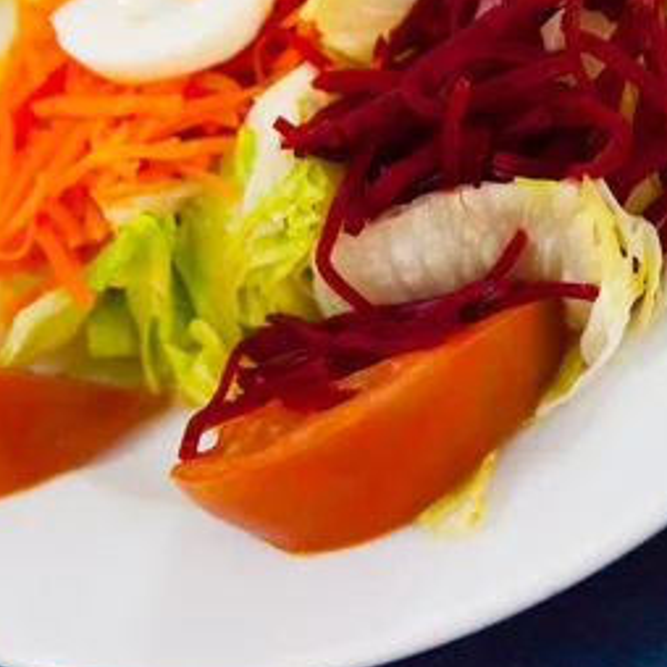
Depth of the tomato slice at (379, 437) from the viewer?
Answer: Around 34.0 cm.
